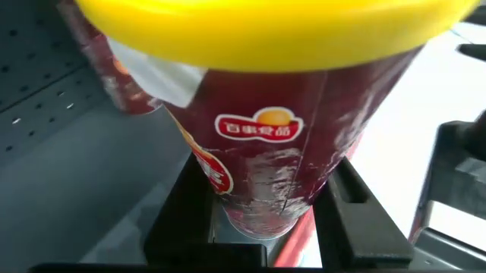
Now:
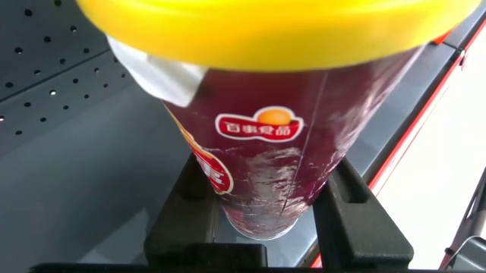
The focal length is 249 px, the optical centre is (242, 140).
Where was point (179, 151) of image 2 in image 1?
[110, 195]
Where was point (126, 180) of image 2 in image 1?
[49, 237]
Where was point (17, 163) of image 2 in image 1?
out of view
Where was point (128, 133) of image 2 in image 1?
[52, 183]
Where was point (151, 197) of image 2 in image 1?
[79, 253]
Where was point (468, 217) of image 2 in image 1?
[418, 209]
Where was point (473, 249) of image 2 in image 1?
[427, 240]
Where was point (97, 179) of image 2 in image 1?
[14, 243]
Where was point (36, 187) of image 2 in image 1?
out of view
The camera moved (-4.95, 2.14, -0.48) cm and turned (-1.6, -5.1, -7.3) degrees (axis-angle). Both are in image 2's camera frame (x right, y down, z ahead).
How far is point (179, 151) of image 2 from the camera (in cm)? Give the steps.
Same point in image 1: (110, 195)
Lens distortion: small
With the camera's turn undone = (110, 195) rotated by (1.6, 5.1, 7.3) degrees = (133, 171)
Disparity in x = 133 - 179 = -46 px
Pixels from centre = 133 - 242 = -109 px
Depth = (focal length · move right - pixels from centre · move ahead) / disparity = (249 · (-4.95) - (-109) · (-0.48)) / (-46) = (-1232.55 - 52.32) / (-46) = -1284.87 / (-46) = 27.9 cm
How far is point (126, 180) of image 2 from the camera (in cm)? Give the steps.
Same point in image 1: (49, 237)
Lens distortion: small
With the camera's turn undone = (49, 237) rotated by (1.6, 5.1, 7.3) degrees = (74, 201)
Disparity in x = 74 - 126 = -52 px
Pixels from centre = 74 - 242 = -168 px
Depth = (focal length · move right - pixels from centre · move ahead) / disparity = (249 · (-4.95) - (-168) · (-0.48)) / (-52) = (-1232.55 - 80.64) / (-52) = -1313.19 / (-52) = 25.3 cm
